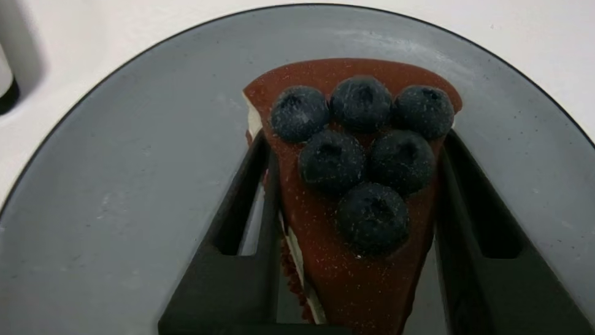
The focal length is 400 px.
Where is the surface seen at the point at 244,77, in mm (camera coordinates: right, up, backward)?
(-25, 44, -192)

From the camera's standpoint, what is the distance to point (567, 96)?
0.212 meters

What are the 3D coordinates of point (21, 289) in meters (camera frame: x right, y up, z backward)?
(-0.090, -0.040, -0.136)

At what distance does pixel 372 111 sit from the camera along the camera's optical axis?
0.363ft

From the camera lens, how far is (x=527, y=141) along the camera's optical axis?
181 mm

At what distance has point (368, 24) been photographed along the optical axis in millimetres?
208

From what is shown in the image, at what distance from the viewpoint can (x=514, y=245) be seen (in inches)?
3.48

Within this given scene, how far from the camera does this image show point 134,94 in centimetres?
18.0

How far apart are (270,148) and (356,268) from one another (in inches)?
1.65

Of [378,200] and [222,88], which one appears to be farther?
[222,88]

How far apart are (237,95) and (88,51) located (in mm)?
91

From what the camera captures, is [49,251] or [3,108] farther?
[3,108]

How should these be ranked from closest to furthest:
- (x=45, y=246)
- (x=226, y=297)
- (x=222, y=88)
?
(x=226, y=297)
(x=45, y=246)
(x=222, y=88)

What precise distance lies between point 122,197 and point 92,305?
4.1 cm

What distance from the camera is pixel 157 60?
0.188m

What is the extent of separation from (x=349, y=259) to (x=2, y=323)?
0.112 m

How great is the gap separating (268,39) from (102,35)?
0.095 meters

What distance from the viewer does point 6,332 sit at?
13.0 cm

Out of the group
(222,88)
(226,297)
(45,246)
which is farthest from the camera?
(222,88)

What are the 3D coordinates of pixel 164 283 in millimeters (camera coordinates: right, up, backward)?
(-50, -43, -153)

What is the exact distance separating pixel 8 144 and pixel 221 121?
9.7cm

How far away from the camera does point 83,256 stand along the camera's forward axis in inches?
5.84

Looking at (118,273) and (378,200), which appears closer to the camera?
(378,200)
